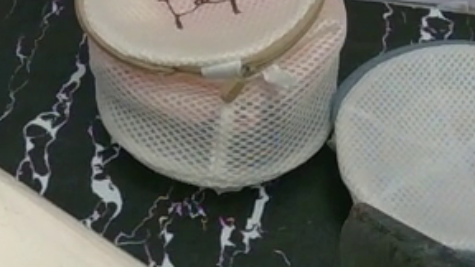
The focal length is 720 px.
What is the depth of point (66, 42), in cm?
57.8
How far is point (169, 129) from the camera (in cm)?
44.5
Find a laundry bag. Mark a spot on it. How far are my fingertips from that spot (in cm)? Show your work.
Where the fingertips would meet: pixel (131, 220), depth: about 14.9 cm
Laundry bag: pixel (208, 4), depth: about 46.1 cm
Ahead = object depth - fingertip depth = 46.1 - 14.9 = 31.2 cm
Right of the fingertips: about 4.6 cm
Down from the fingertips: about -10.0 cm
Straight-line distance = sqrt(ahead^2 + right^2 + down^2) = sqrt(31.2^2 + 4.6^2 + (-10.0)^2) = 33.1 cm
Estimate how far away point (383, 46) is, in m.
0.546
